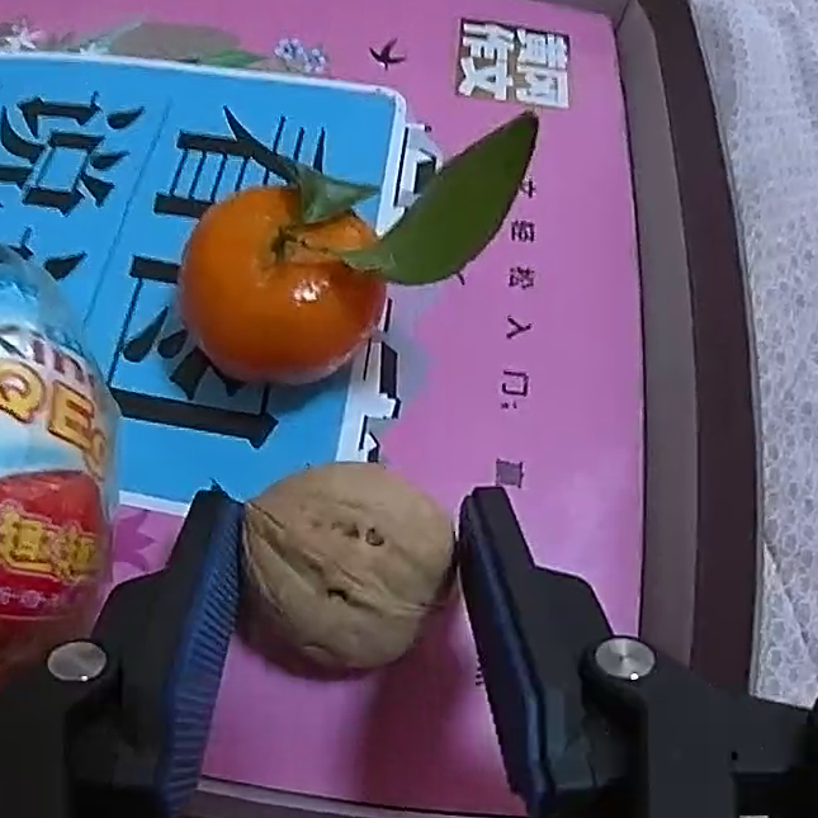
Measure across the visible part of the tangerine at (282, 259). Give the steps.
Real size ≈ 3.5 cm
Edge pixels: (282, 187), (282, 383)
Apparent size = 383 - 187 = 196 px
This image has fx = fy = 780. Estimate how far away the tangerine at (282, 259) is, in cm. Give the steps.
Distance from the camera = focal length · real size / apparent size = 780 · 3.5 / 196 = 13.9 cm
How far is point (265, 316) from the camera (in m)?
0.134
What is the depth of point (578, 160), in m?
0.184
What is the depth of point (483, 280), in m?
0.166
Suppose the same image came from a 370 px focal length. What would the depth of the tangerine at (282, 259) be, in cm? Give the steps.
Distance from the camera = focal length · real size / apparent size = 370 · 3.5 / 196 = 6.6 cm
